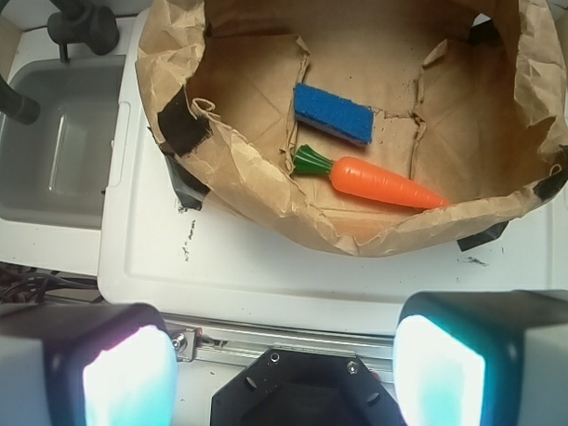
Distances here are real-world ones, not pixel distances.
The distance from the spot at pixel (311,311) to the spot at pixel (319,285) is 0.9 in.
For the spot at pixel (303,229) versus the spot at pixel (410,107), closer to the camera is the spot at pixel (303,229).
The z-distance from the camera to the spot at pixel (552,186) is 5.0 in.
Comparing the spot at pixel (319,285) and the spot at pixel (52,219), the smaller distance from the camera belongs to the spot at pixel (319,285).
